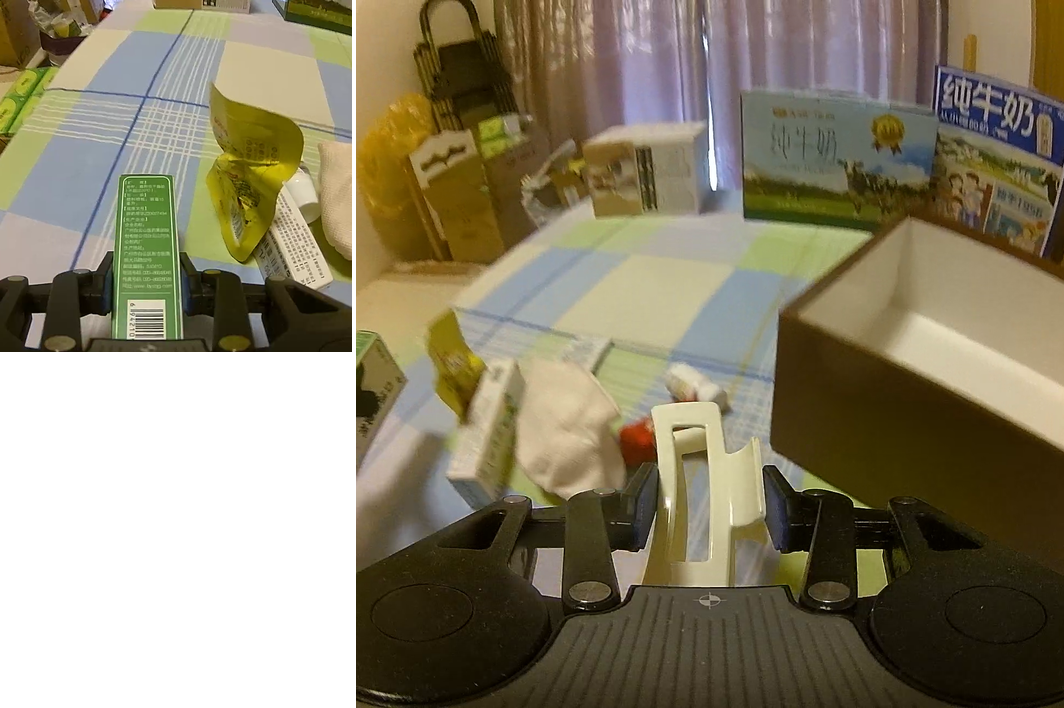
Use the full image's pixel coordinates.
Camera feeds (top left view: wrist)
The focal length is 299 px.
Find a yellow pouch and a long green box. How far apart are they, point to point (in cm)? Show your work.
Yellow pouch: pixel (252, 171), depth: about 15.3 cm
Long green box: pixel (147, 219), depth: about 14.1 cm
Difference in the image plane: about 6.1 cm
Depth difference = 15.3 - 14.1 = 1.2 cm
Total distance = sqrt(difference in the image plane^2 + depth difference^2) = sqrt(6.1^2 + 1.2^2) = 6.2 cm
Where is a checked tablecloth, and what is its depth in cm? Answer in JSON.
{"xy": [83, 155], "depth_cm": 27.3}
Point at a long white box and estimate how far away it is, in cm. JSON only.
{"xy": [296, 251], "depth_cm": 16.3}
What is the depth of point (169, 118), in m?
0.300
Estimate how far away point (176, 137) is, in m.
0.283
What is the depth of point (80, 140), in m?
0.285
